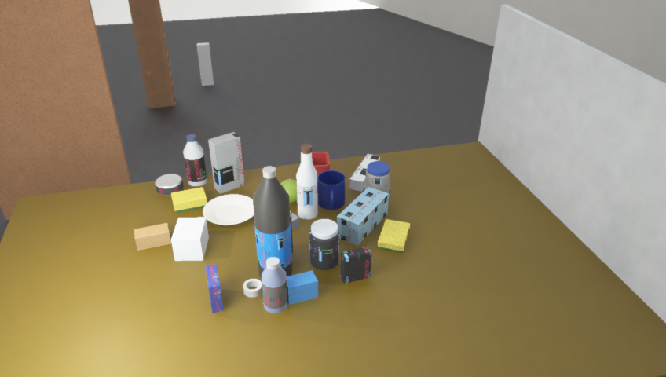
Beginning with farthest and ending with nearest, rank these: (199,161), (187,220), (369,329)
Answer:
(199,161) → (187,220) → (369,329)

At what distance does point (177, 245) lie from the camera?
144.7 cm

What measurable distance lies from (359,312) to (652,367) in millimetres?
648

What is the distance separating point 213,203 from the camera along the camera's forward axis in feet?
5.513

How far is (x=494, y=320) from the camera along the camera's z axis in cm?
130.4

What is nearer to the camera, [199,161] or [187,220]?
[187,220]

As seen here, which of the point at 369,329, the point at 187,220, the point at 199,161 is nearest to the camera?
the point at 369,329

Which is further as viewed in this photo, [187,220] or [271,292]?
[187,220]

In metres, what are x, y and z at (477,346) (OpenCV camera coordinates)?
(0.324, 0.356, 1.236)

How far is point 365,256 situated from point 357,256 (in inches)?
0.87

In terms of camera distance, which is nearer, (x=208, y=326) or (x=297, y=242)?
(x=208, y=326)

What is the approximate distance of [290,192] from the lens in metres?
1.668

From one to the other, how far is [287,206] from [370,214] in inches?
12.63

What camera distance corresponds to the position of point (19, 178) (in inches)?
102.24

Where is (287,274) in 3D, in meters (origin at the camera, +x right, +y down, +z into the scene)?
(-0.116, 0.222, 1.415)

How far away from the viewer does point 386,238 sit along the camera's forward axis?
152.3 centimetres

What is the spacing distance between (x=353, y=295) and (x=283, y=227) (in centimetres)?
24.7

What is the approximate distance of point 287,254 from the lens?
137.9cm

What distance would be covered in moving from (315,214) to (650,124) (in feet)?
2.955

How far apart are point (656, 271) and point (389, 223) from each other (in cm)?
67.4

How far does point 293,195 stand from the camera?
167.2 cm

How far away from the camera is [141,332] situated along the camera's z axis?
4.143 ft

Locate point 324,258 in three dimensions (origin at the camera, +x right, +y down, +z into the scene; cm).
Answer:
(-2.1, 18.2, 141.9)
